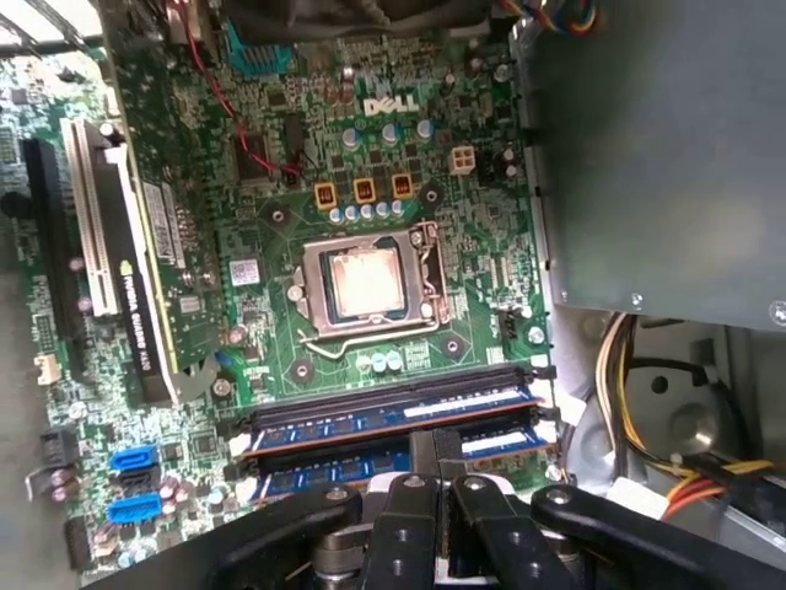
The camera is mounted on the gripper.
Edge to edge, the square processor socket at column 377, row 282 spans 46 millimeters.
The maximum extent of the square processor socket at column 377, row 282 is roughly 76 millimeters.
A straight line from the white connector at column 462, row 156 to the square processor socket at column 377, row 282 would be 72 millimeters long.
